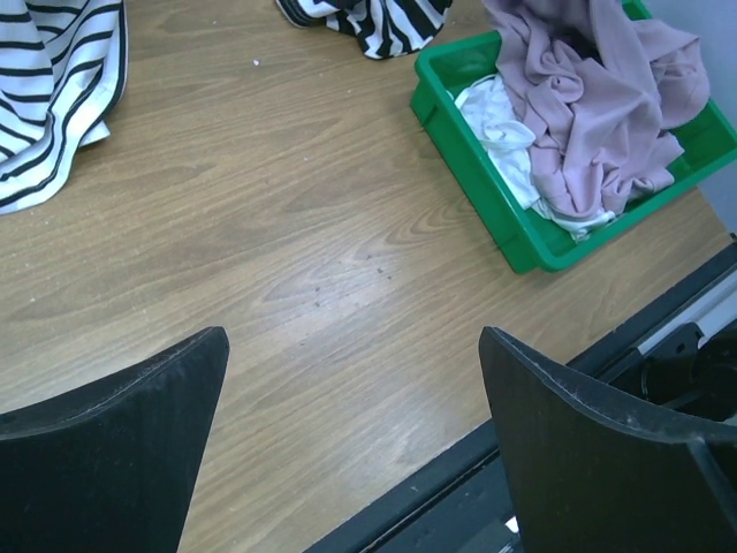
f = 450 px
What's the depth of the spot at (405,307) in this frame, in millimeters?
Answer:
It's roughly 414 mm from the lens.
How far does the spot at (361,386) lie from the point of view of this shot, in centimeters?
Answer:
Estimated at 38.0 cm.
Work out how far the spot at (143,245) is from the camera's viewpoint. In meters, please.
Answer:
Approximately 0.359 m.
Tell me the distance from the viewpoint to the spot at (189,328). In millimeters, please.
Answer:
Depth: 351 mm.
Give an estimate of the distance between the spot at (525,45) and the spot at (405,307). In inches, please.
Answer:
I get 12.5 in.
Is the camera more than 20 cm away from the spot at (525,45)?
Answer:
Yes
